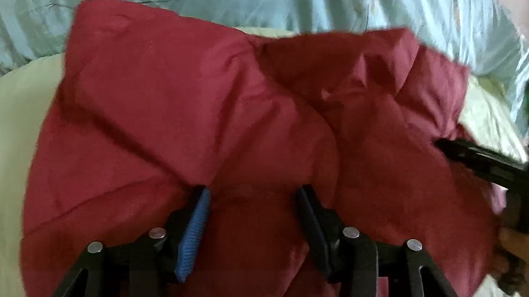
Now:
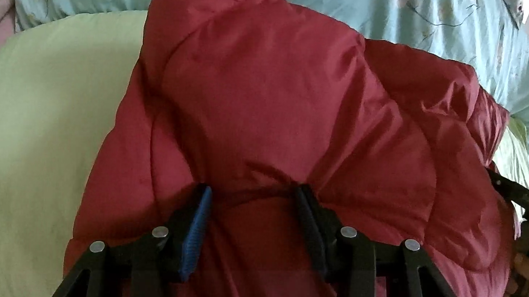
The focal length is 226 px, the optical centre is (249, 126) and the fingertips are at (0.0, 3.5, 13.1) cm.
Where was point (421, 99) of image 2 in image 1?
[322, 85]
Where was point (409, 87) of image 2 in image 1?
[309, 74]
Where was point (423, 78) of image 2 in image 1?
[321, 61]
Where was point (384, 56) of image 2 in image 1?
[278, 48]
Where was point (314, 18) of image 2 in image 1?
[198, 25]
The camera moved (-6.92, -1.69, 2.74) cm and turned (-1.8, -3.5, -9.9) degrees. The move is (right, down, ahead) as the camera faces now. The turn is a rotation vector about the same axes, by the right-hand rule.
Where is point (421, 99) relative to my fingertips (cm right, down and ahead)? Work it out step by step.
Match in image 1: (322, 85)
Lens distortion: too large to triangulate
Depth by eye: about 13.7 cm
Right of the camera: about 13.3 cm
Down from the camera: about -2.1 cm
Offset = (right, down, depth) - fingertips = (13.3, -2.1, 13.7) - (0.0, 3.5, 13.1) = (13.3, -5.6, 0.6) cm
If I closed now, would that point be between the fingertips? no
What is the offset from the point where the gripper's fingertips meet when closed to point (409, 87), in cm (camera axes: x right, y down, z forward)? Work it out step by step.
Match in image 1: (309, 74)
Lens distortion: too large to triangulate
Depth by eye: about 14.4 cm
Right of the camera: about 12.7 cm
Down from the camera: about -3.1 cm
Offset = (right, down, depth) - fingertips = (12.7, -3.1, 14.4) - (0.0, 3.5, 13.1) = (12.7, -6.6, 1.3) cm
If I closed now, would that point be between the fingertips? no
